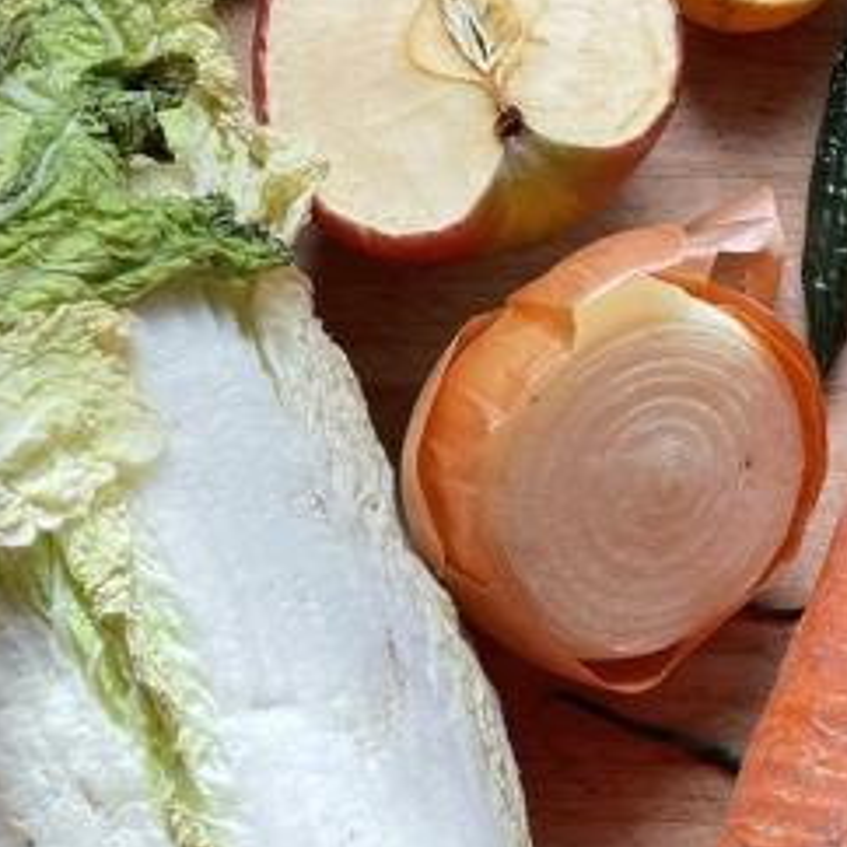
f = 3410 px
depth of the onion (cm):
63
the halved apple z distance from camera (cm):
65
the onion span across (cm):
7
